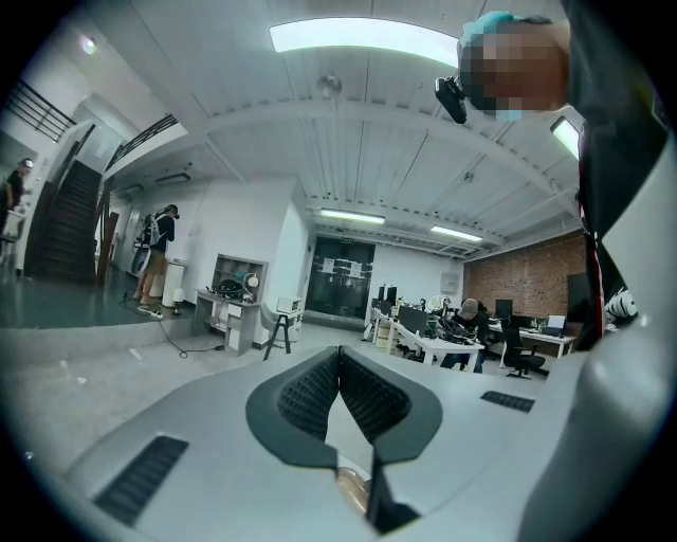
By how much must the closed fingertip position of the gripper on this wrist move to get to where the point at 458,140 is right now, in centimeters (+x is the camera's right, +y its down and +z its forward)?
(132.7, -147.5, 111.4)

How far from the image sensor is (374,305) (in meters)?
4.635

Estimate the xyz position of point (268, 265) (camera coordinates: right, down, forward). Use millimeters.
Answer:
(-1088, -59, 2399)

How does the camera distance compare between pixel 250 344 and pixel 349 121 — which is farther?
pixel 250 344

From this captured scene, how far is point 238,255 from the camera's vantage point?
2465 mm

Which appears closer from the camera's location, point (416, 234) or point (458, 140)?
point (458, 140)

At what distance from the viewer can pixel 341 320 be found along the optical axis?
476.5 cm

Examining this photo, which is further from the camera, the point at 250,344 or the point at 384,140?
the point at 250,344

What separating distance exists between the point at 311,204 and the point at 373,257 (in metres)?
2.552

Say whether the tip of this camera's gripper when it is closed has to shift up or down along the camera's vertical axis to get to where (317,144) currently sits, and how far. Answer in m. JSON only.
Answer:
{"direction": "up", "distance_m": 1.836}

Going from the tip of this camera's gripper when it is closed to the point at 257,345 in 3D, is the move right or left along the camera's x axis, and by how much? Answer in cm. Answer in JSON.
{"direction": "left", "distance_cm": 127.5}

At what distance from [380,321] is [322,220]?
3130 mm

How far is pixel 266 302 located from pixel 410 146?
3.051 m

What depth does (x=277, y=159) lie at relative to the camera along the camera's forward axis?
7.571 ft

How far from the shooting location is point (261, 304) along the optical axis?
191.7 cm

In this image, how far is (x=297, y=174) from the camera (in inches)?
105.58

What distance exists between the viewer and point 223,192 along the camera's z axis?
8.925ft

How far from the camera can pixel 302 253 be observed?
389.7 centimetres

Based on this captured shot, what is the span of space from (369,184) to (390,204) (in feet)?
2.638

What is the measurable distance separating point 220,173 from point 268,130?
181.1 centimetres

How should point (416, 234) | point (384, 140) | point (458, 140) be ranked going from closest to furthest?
point (458, 140) < point (384, 140) < point (416, 234)

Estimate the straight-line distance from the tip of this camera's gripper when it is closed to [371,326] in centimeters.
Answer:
427.1

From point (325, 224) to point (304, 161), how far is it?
7.982ft

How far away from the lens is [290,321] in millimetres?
2772

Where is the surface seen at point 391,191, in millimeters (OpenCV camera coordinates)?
(1039, -1489, 2798)

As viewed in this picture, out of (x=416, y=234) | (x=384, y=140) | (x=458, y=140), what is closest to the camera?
(x=458, y=140)

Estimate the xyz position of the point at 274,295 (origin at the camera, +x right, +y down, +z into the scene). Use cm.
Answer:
(-107.7, 46.2, 261.6)
